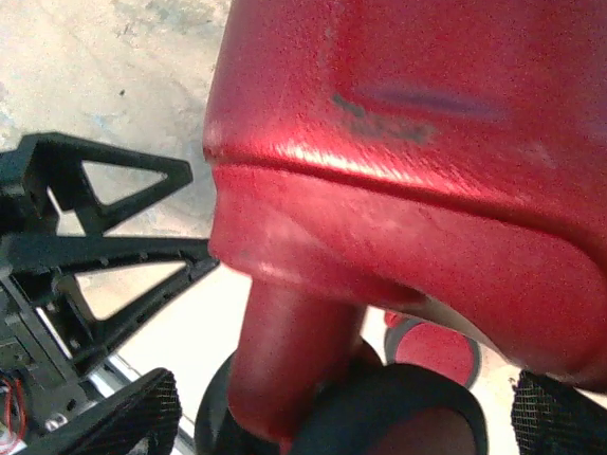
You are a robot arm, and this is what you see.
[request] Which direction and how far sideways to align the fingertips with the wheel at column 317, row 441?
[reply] 5 mm to the left
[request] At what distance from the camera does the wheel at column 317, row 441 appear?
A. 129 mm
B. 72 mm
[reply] B. 72 mm
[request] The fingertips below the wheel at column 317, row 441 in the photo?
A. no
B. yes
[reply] A. no
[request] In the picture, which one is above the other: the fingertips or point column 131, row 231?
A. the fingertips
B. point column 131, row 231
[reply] B. point column 131, row 231
